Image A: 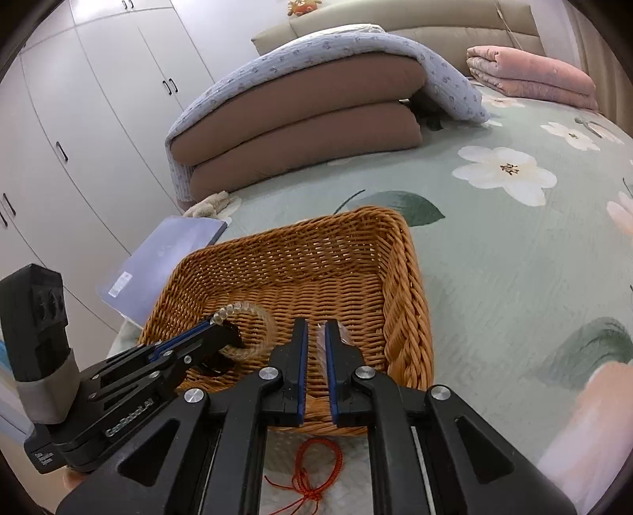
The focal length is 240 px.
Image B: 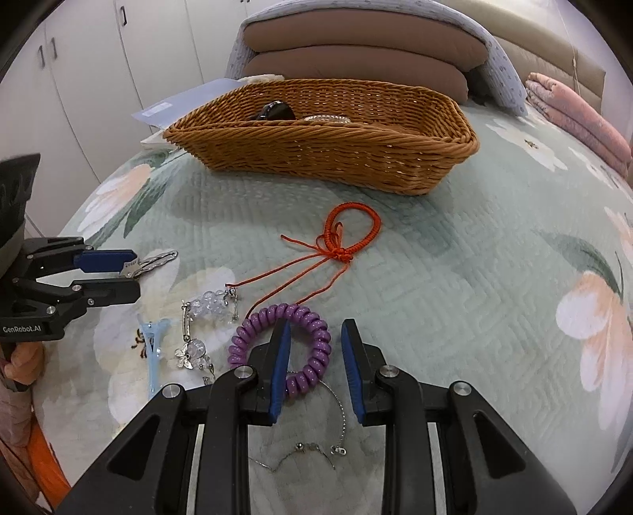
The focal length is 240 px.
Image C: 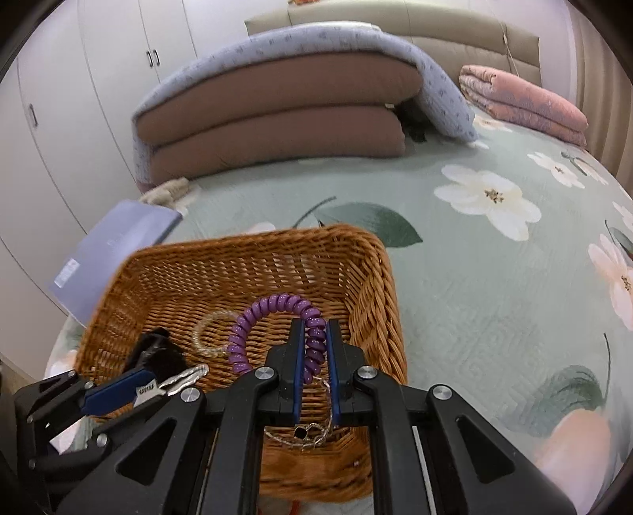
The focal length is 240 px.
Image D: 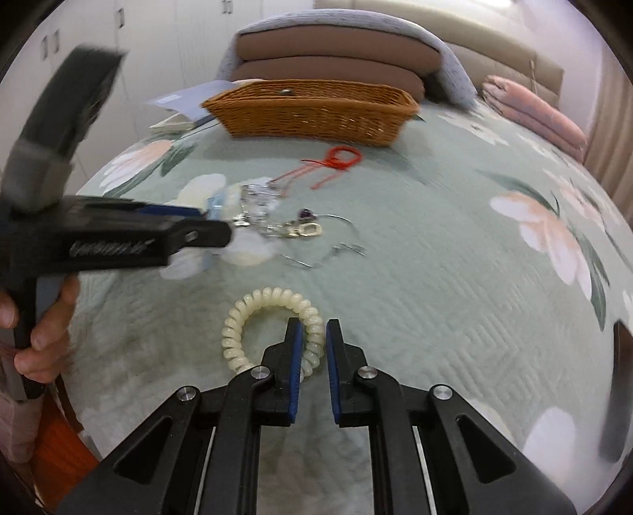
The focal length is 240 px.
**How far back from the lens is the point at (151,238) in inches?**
3.1 inches, roughly.

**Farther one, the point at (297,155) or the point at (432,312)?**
The point at (297,155) lies farther out.

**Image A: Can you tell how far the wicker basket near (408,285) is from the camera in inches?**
Roughly 6.0 inches from the viewpoint.

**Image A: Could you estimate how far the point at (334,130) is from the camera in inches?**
It's about 17.0 inches away.

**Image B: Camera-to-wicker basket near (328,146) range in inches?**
It's roughly 6.2 inches from the lens.

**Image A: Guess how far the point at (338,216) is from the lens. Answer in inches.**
Roughly 9.2 inches.

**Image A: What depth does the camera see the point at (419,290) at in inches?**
The point at (419,290) sits about 5.7 inches away.

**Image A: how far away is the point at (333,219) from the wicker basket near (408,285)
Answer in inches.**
Roughly 4.2 inches in a straight line.

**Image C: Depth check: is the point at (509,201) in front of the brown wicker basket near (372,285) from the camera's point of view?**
No.

